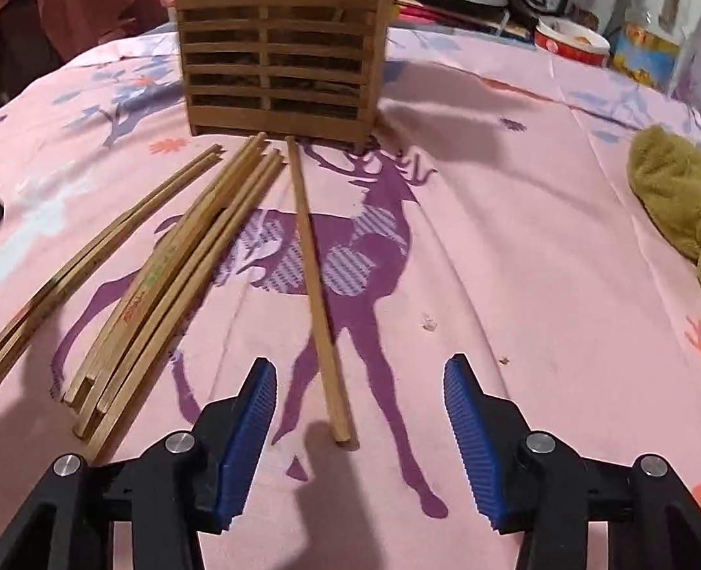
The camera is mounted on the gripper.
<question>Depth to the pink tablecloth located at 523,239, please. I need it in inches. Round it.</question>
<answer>8in.</answer>
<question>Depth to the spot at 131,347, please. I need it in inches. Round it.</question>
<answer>6in.</answer>
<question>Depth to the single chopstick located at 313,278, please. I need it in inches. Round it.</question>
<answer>7in.</answer>
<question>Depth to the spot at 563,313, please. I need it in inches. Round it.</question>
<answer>7in.</answer>
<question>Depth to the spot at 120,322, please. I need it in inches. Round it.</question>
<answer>6in.</answer>
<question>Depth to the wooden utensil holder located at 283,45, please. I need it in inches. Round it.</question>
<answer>9in.</answer>
